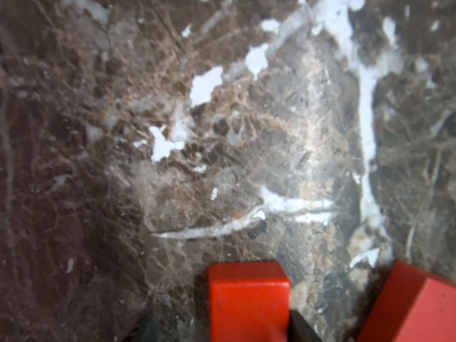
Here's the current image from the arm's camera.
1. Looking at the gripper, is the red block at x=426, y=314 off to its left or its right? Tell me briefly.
Right.
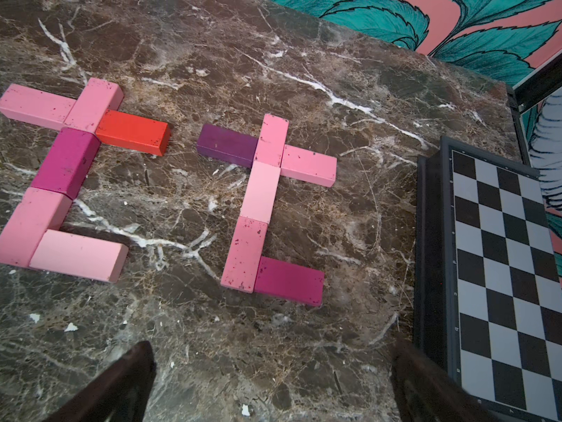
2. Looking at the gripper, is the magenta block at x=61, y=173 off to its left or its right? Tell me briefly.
Left.
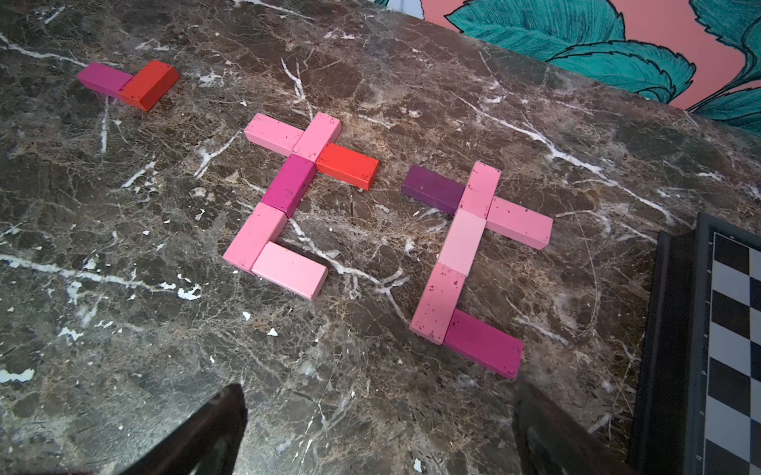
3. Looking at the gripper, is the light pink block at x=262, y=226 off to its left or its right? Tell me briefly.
Left.
